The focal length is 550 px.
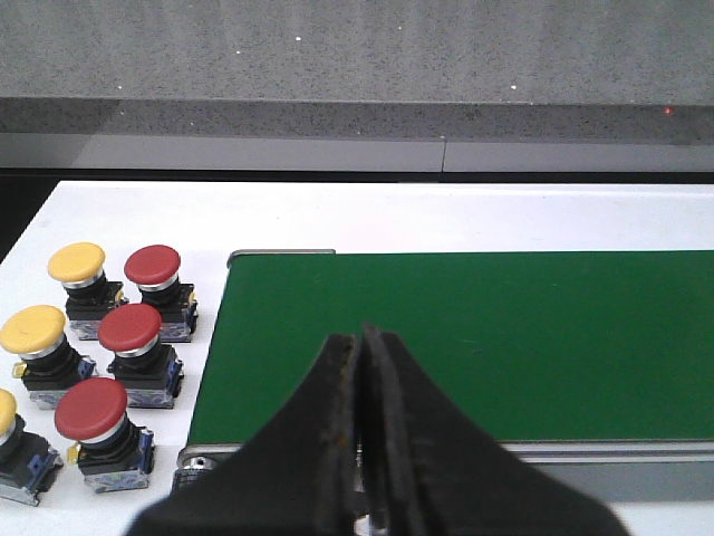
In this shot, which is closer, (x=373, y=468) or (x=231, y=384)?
(x=373, y=468)

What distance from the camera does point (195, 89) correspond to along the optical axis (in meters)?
0.543

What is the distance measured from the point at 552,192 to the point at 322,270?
0.303 meters

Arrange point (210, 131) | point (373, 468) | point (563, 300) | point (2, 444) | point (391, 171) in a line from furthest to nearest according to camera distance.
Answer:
1. point (391, 171)
2. point (210, 131)
3. point (563, 300)
4. point (2, 444)
5. point (373, 468)

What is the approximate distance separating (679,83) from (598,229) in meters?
0.176

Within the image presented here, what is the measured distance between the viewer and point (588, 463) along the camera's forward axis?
0.992ft

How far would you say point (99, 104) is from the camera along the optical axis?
0.535 m

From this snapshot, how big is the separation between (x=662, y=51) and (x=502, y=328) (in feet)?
1.475

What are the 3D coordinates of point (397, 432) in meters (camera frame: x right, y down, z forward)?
(0.006, 0.026, 0.076)

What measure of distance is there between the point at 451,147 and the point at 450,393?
1.032ft

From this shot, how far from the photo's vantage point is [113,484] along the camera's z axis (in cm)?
33.9

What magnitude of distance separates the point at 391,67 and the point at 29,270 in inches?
15.80

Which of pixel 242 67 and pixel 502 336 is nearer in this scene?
pixel 502 336

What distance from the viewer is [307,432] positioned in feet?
0.242

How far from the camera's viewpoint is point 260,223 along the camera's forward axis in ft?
1.766

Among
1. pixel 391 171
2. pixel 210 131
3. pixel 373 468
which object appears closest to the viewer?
pixel 373 468

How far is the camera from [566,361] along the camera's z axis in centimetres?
33.3

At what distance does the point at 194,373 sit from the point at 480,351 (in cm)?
21.2

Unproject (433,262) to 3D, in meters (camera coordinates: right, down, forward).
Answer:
(0.055, 0.014, 0.399)

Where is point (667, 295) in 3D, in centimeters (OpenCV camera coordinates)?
(21.0, 3.5, 37.4)

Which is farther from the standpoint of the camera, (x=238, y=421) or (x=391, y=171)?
(x=391, y=171)

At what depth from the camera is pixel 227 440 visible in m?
0.296

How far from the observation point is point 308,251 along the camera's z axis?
41.2cm
